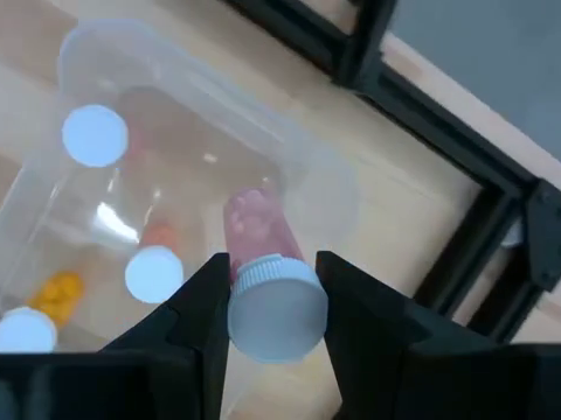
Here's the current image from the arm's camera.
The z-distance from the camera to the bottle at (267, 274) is 3.5 in.
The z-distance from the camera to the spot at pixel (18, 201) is 8.2 in.
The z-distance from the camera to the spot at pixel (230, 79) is 8.9 in.
